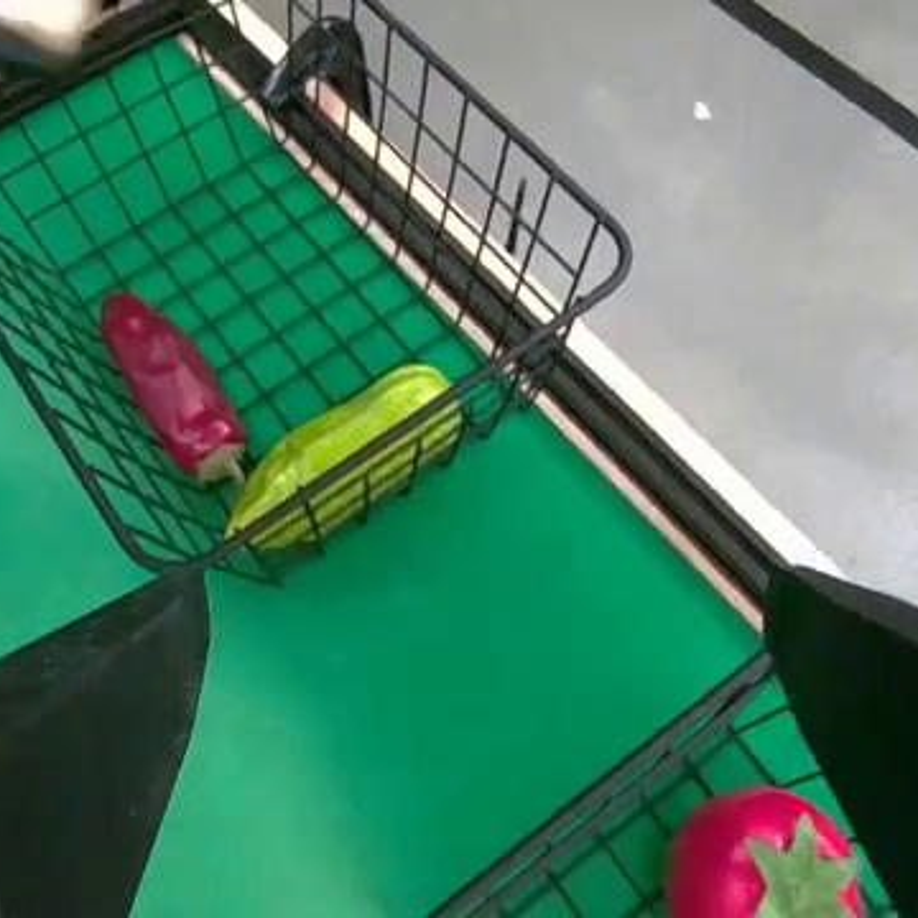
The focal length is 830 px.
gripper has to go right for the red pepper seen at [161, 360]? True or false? False.
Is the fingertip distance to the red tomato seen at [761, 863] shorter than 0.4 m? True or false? True.
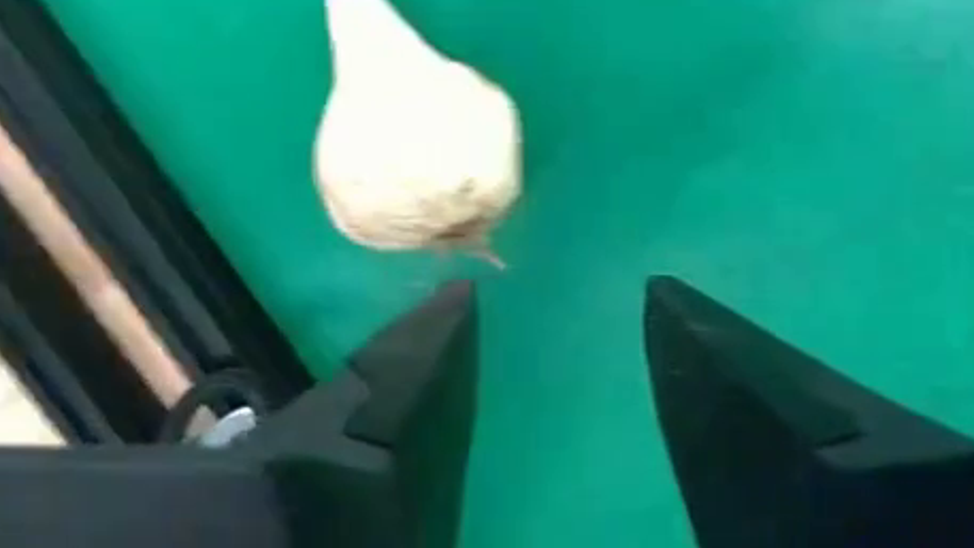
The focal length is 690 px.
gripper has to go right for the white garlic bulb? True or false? False.
